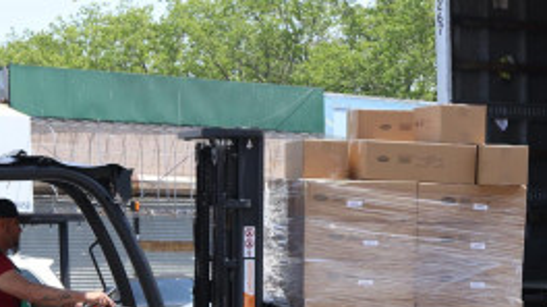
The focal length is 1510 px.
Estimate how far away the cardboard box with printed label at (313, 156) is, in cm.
829.7
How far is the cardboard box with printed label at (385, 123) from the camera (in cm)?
861.7
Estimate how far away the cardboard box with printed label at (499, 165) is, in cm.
846.1
